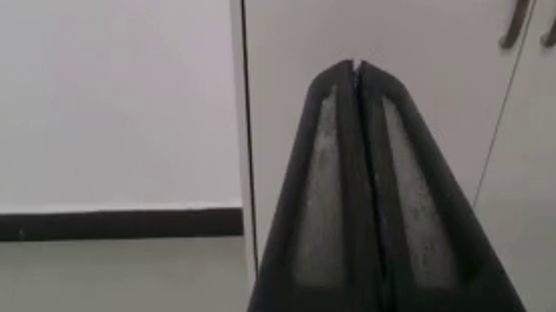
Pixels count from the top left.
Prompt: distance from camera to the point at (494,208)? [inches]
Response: 31.8

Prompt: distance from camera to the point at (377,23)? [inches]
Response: 23.0

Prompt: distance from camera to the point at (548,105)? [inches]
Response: 26.9

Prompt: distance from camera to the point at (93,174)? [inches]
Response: 46.2

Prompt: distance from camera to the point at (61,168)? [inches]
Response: 45.6

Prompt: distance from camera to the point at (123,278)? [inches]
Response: 48.8

